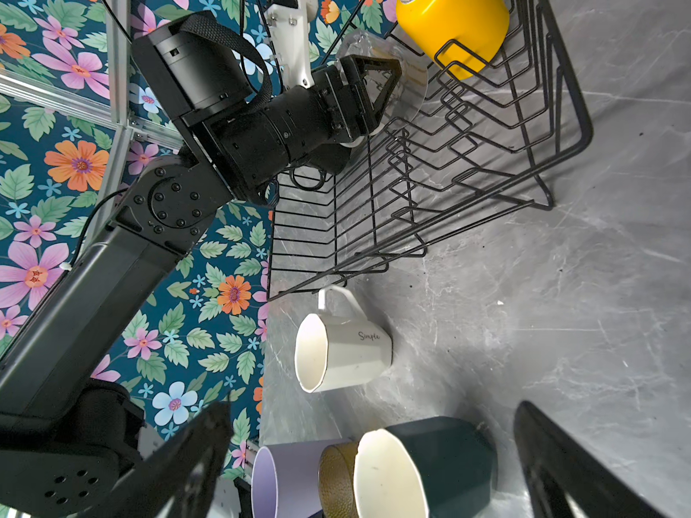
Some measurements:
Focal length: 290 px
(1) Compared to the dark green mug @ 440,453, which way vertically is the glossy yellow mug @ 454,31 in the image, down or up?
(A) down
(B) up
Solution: B
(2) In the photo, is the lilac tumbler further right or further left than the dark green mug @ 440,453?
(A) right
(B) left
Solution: B
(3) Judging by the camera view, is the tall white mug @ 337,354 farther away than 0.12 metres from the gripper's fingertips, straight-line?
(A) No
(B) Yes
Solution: B
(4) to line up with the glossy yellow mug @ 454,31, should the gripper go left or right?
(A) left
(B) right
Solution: B
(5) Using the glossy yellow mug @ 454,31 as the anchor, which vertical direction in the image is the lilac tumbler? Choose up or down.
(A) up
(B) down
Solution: B
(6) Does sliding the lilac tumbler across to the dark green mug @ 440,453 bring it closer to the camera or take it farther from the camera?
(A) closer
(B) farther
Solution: A
